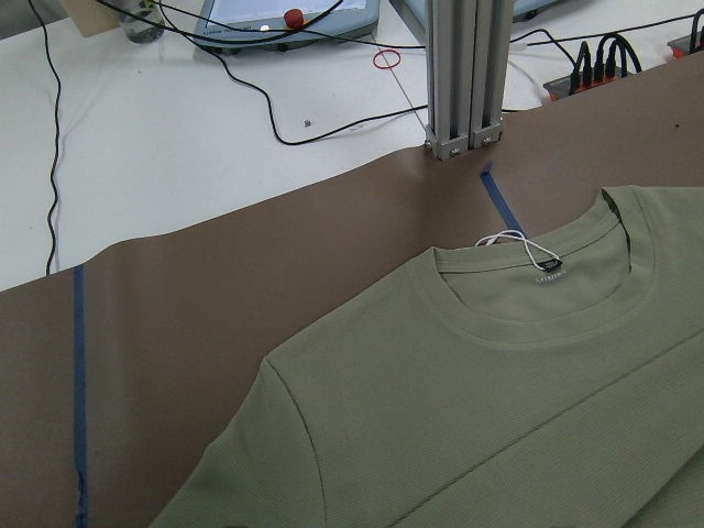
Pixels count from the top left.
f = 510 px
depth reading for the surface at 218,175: 67.8 cm
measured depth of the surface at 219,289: 45.7 cm
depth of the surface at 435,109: 44.6 cm
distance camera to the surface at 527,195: 45.9 cm
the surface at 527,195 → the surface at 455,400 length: 20.1 cm
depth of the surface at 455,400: 37.4 cm
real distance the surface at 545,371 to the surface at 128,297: 36.4 cm
